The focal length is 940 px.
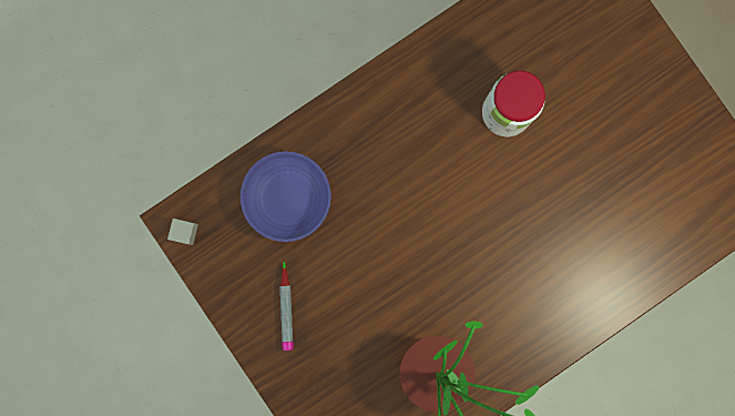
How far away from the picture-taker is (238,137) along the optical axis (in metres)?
2.141

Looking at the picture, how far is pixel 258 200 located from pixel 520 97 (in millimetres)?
389

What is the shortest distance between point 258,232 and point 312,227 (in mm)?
73

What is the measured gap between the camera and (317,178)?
4.268 ft

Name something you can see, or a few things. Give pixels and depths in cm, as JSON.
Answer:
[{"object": "bowl", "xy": [285, 196], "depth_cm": 131.2}, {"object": "cube", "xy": [182, 231], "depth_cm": 128.4}, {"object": "marker", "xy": [286, 312], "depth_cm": 129.0}, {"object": "jar", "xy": [513, 103], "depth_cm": 119.0}]

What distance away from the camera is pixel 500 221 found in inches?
51.56

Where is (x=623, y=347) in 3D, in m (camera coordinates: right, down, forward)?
(0.580, 0.316, 2.097)

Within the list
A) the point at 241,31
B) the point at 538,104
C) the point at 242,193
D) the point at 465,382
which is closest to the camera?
the point at 465,382

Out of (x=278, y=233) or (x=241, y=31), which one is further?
(x=241, y=31)

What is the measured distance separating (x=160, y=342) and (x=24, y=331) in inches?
11.90

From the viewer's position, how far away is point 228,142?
84.29 inches

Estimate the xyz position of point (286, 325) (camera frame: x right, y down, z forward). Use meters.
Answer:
(-0.111, 0.162, 1.288)

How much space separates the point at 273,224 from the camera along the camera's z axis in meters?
1.305

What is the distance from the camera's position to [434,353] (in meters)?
1.210

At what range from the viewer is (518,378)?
1294 millimetres

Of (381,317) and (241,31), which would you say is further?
(241,31)

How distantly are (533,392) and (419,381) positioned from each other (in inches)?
6.40

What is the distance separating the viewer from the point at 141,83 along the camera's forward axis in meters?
2.153
